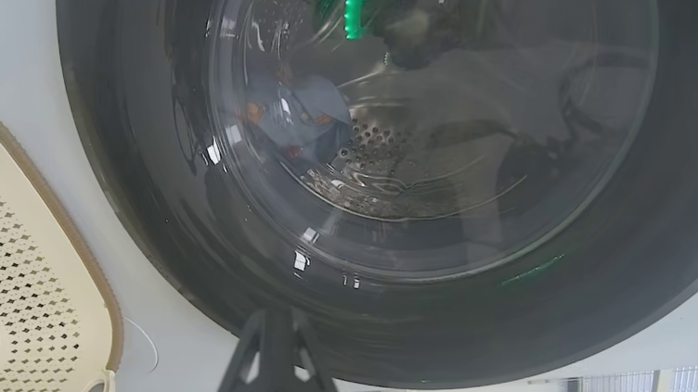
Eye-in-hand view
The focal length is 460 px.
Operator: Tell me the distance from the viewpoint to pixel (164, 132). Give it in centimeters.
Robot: 31.7 cm.
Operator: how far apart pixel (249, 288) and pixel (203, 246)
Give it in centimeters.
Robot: 5.1 cm.
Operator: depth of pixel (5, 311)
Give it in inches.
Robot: 16.4 in.
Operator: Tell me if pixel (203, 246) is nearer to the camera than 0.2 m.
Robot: No.
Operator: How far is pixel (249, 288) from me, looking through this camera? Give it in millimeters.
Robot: 360 mm.
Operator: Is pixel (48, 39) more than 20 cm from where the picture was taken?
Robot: Yes.
